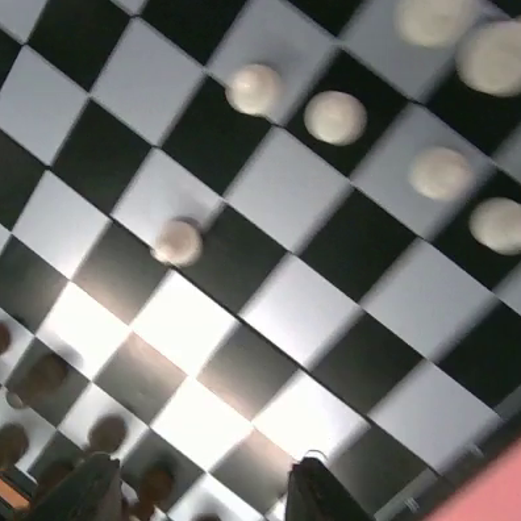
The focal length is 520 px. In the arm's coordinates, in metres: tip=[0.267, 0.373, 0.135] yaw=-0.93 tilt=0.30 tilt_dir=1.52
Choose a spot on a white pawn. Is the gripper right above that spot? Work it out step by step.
White pawn: at (501, 224)
Where the gripper would land: (275, 321)
Error right in the image ~ 0.071 m
Error up in the image ~ 0.039 m
Image right, in the arm's axes = (cos(yaw), sin(yaw)) = (cos(-0.93), sin(-0.93)) = (0.598, -0.802)
Image up, in the arm's axes = (-sin(yaw), cos(yaw)) = (0.802, 0.598)
Move = error right * image right + error up * image up = 0.071 * (0.598, -0.802) + 0.039 * (0.802, 0.598) = (0.074, -0.034) m
Target = tip + move = (0.267, 0.373) + (0.074, -0.034) = (0.341, 0.339) m
Distance to move = sqrt(0.074**2 + (-0.034)**2) = 0.081 m
Lined up (within 0.02 m)? 0.081 >= 0.02, so no
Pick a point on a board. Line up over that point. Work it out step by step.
Board: at (341, 328)
Where the gripper would land: (275, 321)
Error right in the image ~ 0.024 m
Error up in the image ~ -0.001 m
Image right, in the arm's axes = (cos(yaw), sin(yaw)) = (cos(-0.93), sin(-0.93)) = (0.598, -0.802)
Image up, in the arm's axes = (-sin(yaw), cos(yaw)) = (0.802, 0.598)
Move = error right * image right + error up * image up = 0.024 * (0.598, -0.802) + (-0.001) * (0.802, 0.598) = (0.014, -0.020) m
Target = tip + move = (0.267, 0.373) + (0.014, -0.020) = (0.281, 0.353) m
Distance to move = sqrt(0.014**2 + (-0.020)**2) = 0.024 m
Lined up already (within 0.02 m)? 0.024 >= 0.02, so no
